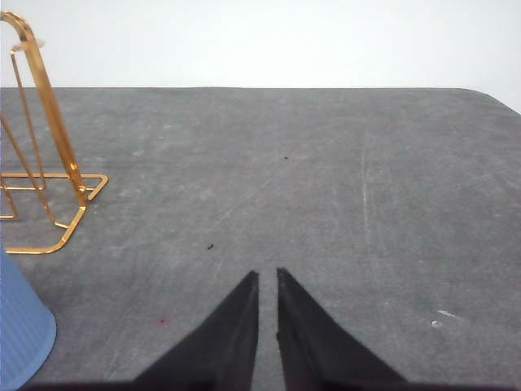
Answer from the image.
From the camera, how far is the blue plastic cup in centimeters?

It's 21.5 cm away.

